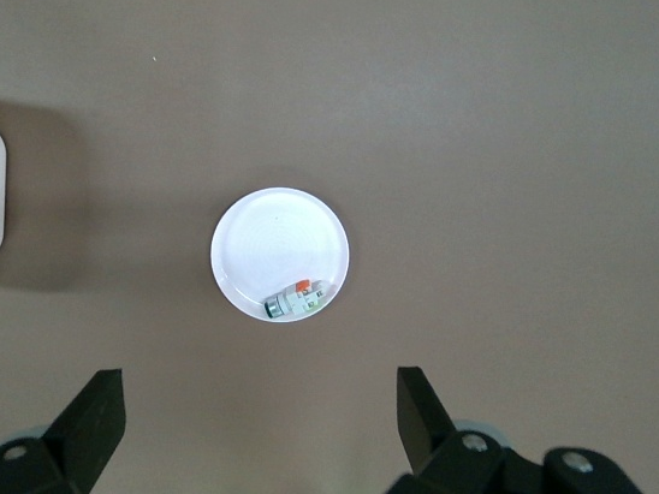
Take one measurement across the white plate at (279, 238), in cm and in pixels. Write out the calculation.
Real span ~ 18.3 cm
Edges: (211, 254), (348, 254)
Span in pixels = 348 - 211 = 137 px
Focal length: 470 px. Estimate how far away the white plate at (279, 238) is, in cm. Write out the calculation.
Depth = focal length * real span / span in pixels = 470 * 18.3 / 137 = 62.8 cm
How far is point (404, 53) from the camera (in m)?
0.60
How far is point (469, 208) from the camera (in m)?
0.62
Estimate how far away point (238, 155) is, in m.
0.62
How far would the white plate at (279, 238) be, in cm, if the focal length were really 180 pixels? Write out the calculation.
Depth = focal length * real span / span in pixels = 180 * 18.3 / 137 = 24.0 cm
